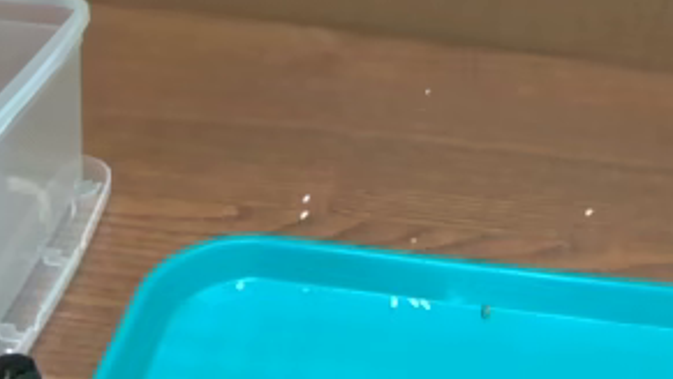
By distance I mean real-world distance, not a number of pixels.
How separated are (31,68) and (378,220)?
19.0 centimetres

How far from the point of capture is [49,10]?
13.81 inches

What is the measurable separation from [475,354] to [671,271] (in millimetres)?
132

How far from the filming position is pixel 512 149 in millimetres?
477

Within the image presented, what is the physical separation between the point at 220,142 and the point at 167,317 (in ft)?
0.506

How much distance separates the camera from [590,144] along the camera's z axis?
0.489 meters

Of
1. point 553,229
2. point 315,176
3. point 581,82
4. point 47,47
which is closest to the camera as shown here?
point 47,47

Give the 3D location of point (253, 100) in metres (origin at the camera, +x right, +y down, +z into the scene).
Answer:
(-0.054, -0.060, 0.506)

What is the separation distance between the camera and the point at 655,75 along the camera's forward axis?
1.933 ft

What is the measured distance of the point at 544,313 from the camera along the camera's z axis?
1.154ft

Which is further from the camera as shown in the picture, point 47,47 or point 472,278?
point 472,278

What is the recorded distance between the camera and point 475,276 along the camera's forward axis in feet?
1.167

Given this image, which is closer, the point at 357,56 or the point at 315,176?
the point at 315,176

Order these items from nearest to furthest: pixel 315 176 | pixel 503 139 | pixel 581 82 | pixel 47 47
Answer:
pixel 47 47 → pixel 315 176 → pixel 503 139 → pixel 581 82

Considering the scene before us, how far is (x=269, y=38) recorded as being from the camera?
0.594 m

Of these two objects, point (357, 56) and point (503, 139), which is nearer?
point (503, 139)

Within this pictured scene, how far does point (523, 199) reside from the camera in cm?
43.0

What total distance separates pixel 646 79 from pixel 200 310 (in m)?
0.415

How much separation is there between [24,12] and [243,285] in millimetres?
161

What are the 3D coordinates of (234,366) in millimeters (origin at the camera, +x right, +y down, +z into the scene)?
(-40, 71, 315)

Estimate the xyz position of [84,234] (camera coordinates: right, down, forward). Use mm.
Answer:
(-118, 21, 372)

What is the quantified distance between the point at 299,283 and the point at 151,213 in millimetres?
93

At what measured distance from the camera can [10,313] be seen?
1.093 feet
